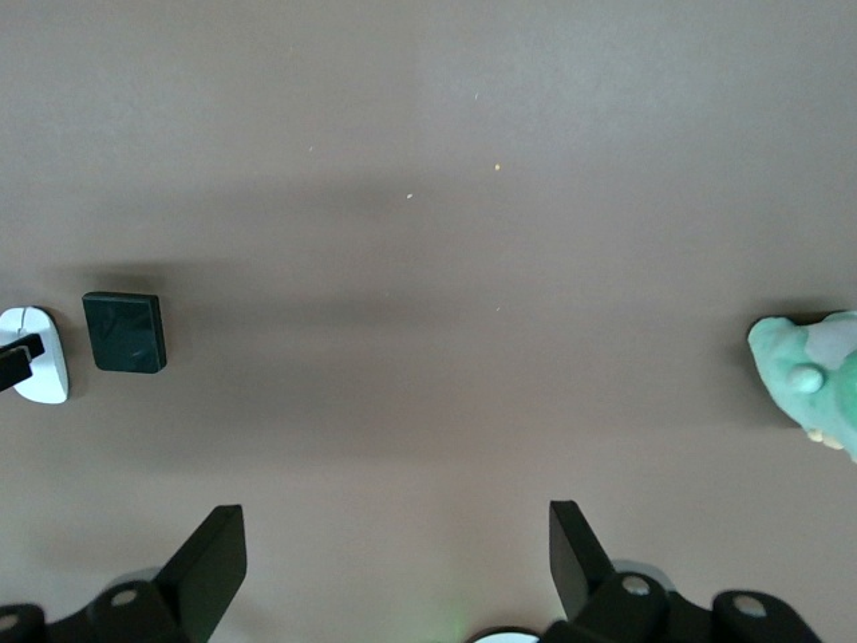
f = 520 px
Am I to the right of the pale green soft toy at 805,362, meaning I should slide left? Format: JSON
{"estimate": false}
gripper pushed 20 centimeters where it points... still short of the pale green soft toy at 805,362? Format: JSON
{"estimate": true}
